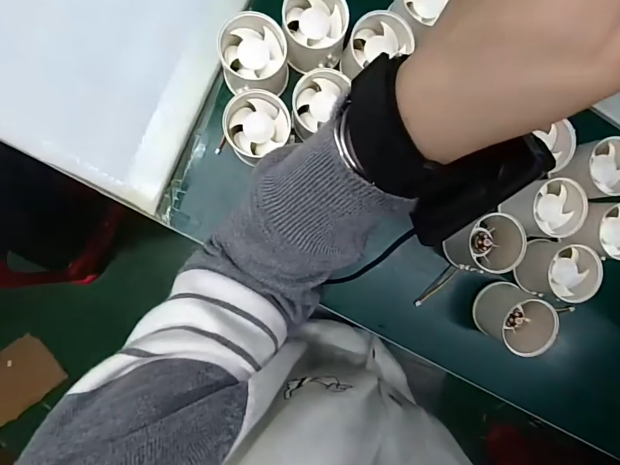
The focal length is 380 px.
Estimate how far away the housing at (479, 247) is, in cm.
34.7
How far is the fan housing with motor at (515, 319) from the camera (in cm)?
35.4
